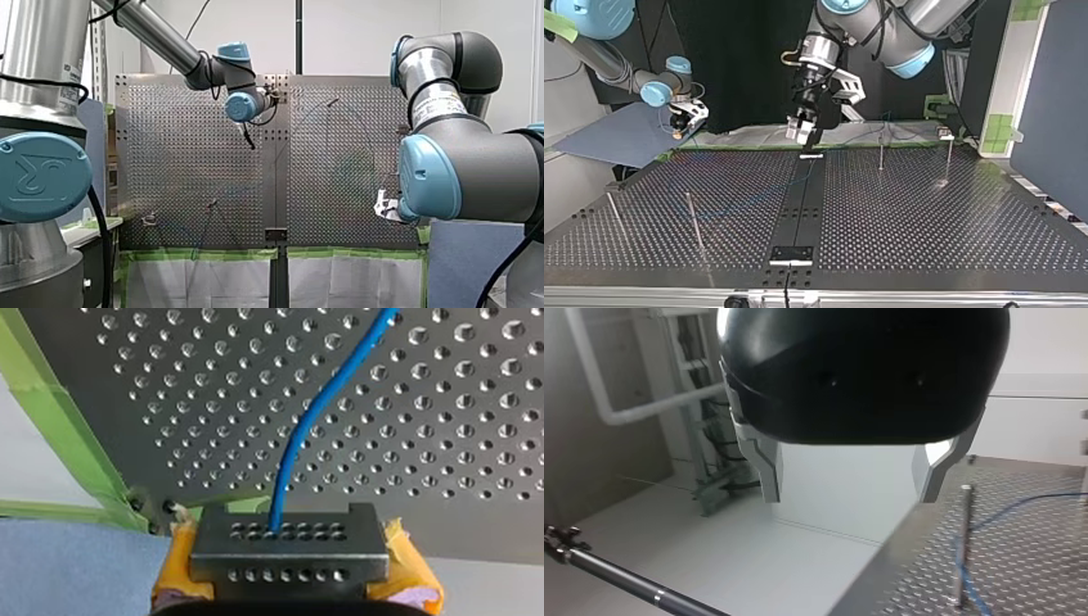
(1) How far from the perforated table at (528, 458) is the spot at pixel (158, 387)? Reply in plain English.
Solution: approx 21.1 cm
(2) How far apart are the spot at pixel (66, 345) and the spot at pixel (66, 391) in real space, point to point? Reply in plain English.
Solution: Around 3.9 cm.
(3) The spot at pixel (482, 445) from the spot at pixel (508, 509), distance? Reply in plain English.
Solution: About 5.3 cm apart.
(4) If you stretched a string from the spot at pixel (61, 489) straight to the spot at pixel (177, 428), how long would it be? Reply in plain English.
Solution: Best guess: 15.9 cm.
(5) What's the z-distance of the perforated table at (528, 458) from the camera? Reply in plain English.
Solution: The depth is 29.1 cm.
